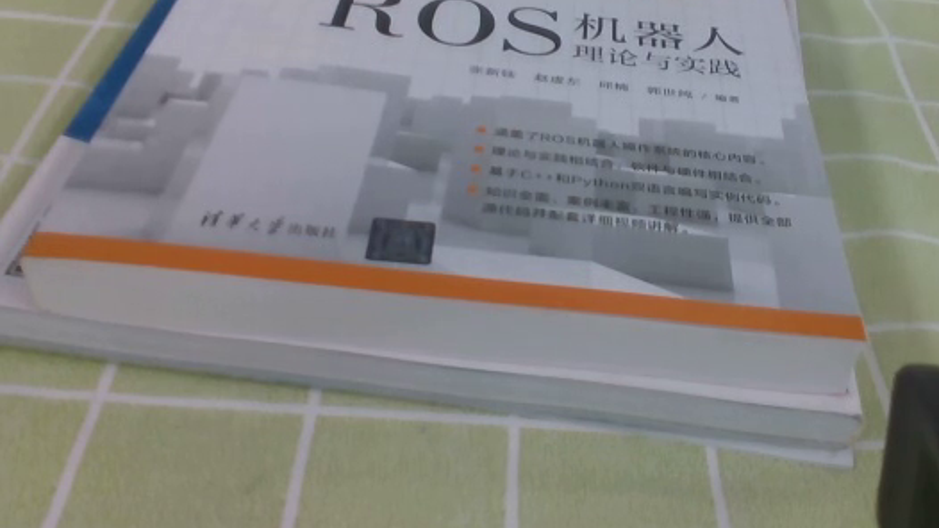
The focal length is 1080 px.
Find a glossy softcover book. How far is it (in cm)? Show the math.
Location: (536, 81)
Endpoints: (111, 69), (823, 173)
Size in the image = sqrt((823 - 111)**2 + (173 - 69)**2) = 720 px
Actual size ~ 19.7 cm
Depth = focal length * actual size / size in the image = 1080 * 19.7 / 720 = 29.6 cm
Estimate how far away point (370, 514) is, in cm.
23.5
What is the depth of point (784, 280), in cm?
24.9
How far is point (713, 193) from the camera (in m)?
0.273
